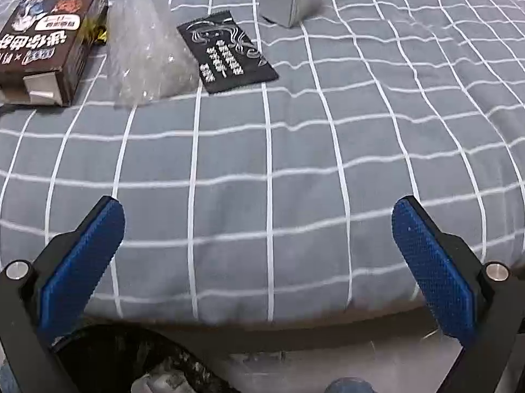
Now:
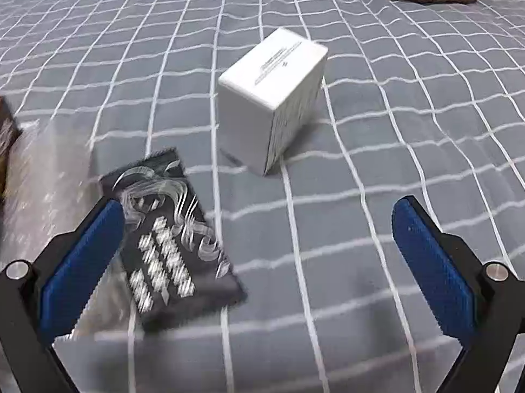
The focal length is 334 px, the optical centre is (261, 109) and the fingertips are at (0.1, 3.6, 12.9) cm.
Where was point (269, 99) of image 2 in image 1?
out of view
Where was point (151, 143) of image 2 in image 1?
[211, 10]
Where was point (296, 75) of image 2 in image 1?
out of view
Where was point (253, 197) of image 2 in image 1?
[282, 35]
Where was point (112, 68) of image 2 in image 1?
out of view
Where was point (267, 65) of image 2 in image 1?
out of view
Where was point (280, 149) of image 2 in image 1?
[299, 15]
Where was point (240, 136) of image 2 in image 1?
[272, 3]
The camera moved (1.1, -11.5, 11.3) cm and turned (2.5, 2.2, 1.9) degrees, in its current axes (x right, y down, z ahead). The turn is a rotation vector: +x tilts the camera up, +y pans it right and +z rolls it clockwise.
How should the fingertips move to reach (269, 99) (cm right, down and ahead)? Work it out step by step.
Same point in image 1: out of view, so can't triangulate
Estimated depth ≈ 18.2 cm
Right of the camera = (x - centre x) × depth / focal length = (269 - 261) × 18.2 / 334 = 0.4 cm
Down from the camera = (y - centre y) × depth / focal length = (99 - 109) × 18.2 / 334 = -0.5 cm
From the fingertips = (right, down, depth) - fingertips = (0.4, -0.5, 18.2) - (0.1, 3.6, 12.9) = (0.3, -4.1, 5.3) cm
If I closed now, would that point be between the fingertips? no
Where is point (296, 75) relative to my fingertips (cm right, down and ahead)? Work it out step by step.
Same point in image 1: out of view, so can't triangulate
Estimated depth ≈ 19.7 cm
Right of the camera = (x - centre x) × depth / focal length = (296 - 261) × 19.7 / 334 = 2.1 cm
Down from the camera = (y - centre y) × depth / focal length = (75 - 109) × 19.7 / 334 = -2.0 cm
From the fingertips = (right, down, depth) - fingertips = (2.1, -2.0, 19.7) - (0.1, 3.6, 12.9) = (2.0, -5.6, 6.8) cm
If I closed now, would that point be between the fingertips? no
